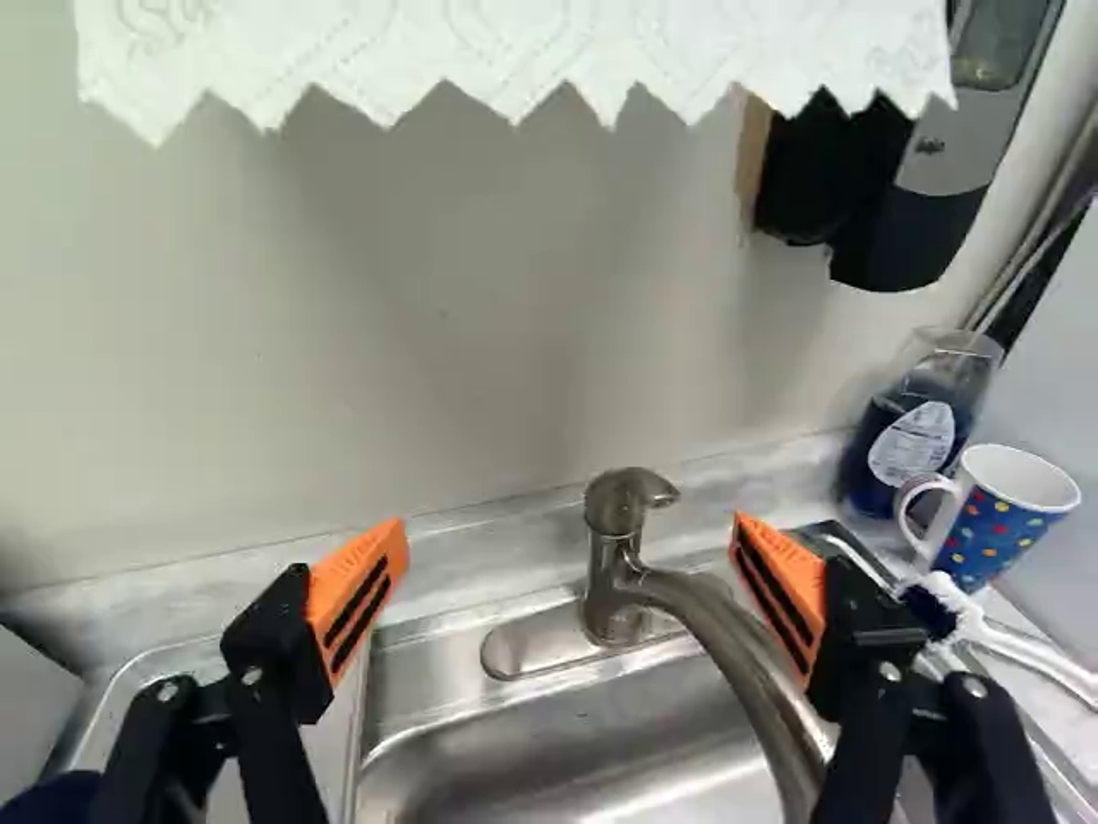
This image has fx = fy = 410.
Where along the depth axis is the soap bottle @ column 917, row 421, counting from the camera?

The camera is 15.6 in from the soap bottle @ column 917, row 421.

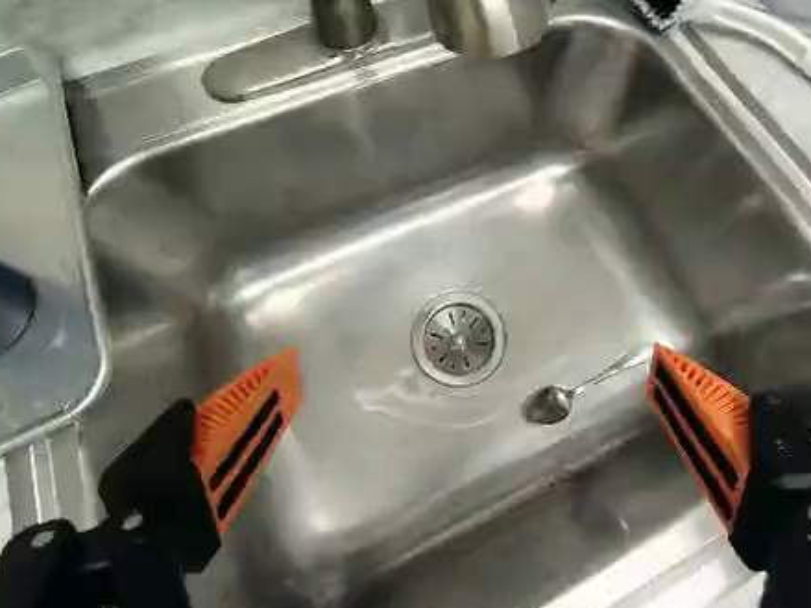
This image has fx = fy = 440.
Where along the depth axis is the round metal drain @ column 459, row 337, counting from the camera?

The camera is 19.8 in from the round metal drain @ column 459, row 337.

